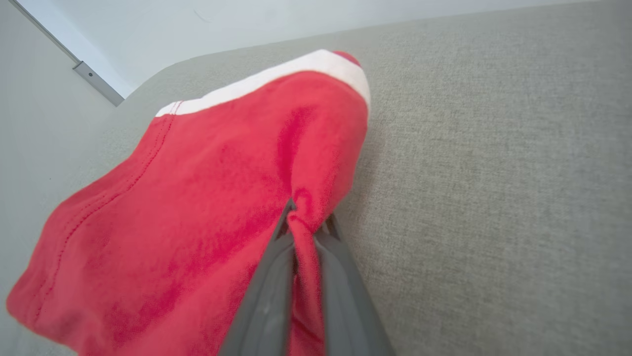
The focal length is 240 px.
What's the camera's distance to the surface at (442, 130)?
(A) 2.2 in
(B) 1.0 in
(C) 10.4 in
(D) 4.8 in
D
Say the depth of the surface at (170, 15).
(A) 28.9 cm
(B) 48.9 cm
B
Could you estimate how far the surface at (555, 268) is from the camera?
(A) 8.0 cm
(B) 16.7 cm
A
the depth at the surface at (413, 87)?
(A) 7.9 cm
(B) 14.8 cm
B
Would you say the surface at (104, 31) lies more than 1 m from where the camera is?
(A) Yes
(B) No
B
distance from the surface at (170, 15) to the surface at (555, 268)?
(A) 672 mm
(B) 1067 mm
A
